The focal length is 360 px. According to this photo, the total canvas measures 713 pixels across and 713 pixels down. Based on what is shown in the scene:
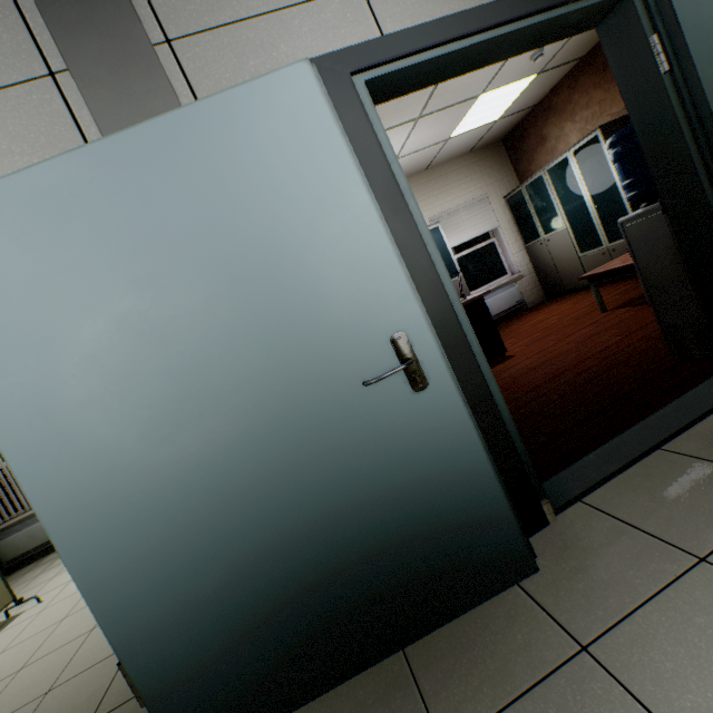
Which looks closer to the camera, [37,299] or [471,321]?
[37,299]

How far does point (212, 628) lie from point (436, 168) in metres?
7.55

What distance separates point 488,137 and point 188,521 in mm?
7793

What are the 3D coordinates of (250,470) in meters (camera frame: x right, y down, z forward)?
(-0.36, 0.39, 1.22)

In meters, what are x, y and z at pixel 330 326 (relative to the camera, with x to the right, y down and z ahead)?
(-0.09, -0.10, 1.24)

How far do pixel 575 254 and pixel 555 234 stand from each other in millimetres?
509

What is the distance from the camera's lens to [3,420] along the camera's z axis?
1.13 meters

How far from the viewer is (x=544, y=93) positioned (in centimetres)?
582

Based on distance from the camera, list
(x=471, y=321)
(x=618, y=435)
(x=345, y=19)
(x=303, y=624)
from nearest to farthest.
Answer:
(x=303, y=624), (x=345, y=19), (x=618, y=435), (x=471, y=321)

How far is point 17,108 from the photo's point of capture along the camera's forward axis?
123 cm

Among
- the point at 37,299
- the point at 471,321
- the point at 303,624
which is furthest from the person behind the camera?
the point at 471,321

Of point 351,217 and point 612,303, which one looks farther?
point 612,303

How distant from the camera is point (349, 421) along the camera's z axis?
1256 mm

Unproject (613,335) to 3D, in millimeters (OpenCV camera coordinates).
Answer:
(2534, -203, 3518)

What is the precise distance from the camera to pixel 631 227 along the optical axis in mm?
2373

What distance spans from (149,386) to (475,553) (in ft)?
4.26

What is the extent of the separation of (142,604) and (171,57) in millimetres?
1947

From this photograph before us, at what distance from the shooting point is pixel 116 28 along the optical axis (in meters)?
1.27

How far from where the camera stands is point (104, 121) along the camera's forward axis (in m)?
1.26

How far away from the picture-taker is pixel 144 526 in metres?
1.19

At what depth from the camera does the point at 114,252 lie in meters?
1.15

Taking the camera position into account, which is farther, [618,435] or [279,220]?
[618,435]

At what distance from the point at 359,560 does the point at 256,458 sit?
52 cm
